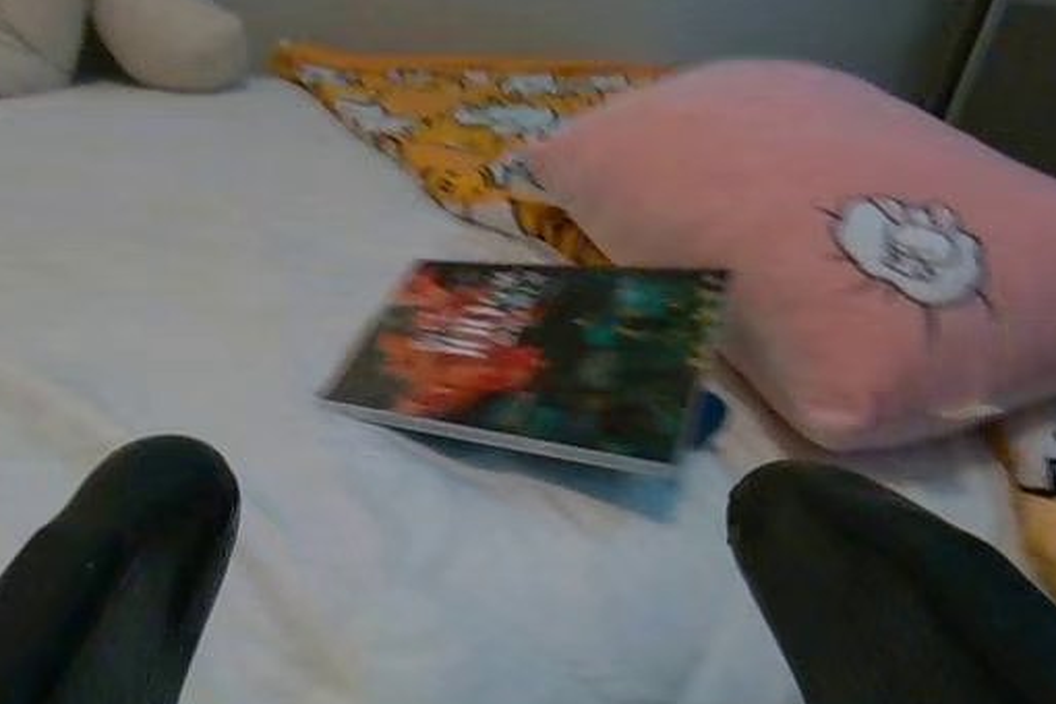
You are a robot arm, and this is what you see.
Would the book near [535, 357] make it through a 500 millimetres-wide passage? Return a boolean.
True

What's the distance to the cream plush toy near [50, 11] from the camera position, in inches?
Around 41.0 inches.

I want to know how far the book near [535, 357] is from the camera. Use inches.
Around 18.4 inches.

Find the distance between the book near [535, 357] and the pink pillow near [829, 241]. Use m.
Around 0.177 metres.

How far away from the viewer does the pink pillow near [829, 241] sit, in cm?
Around 47.0 centimetres.

